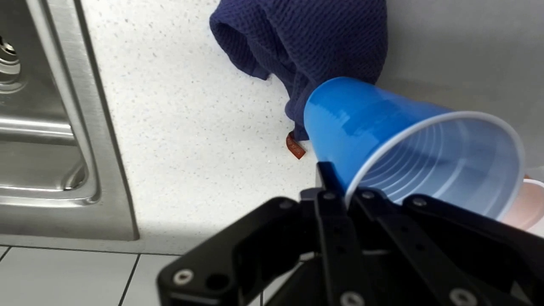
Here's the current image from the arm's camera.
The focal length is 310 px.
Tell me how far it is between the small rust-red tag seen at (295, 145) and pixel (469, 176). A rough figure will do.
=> The distance separating the small rust-red tag seen at (295, 145) and pixel (469, 176) is roughly 215 mm.
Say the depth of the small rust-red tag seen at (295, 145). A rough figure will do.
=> From where the picture was taken, the small rust-red tag seen at (295, 145) is about 371 mm away.
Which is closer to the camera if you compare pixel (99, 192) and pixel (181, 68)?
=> Looking at pixel (99, 192) and pixel (181, 68), the camera sits closer to pixel (181, 68).
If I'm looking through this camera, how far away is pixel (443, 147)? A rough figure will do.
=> The camera is separated from pixel (443, 147) by 185 mm.
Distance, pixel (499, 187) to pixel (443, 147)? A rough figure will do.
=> The actual distance between pixel (499, 187) and pixel (443, 147) is close to 35 mm.
